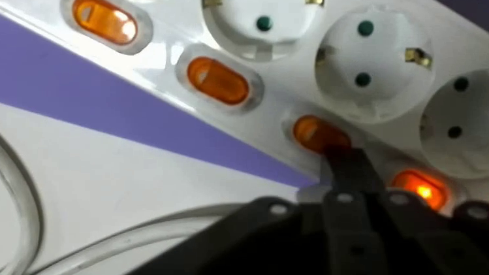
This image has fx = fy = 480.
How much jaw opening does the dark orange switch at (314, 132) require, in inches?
0.7 inches
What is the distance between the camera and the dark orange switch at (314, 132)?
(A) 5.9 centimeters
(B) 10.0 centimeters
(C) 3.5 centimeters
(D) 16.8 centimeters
(D) 16.8 centimeters
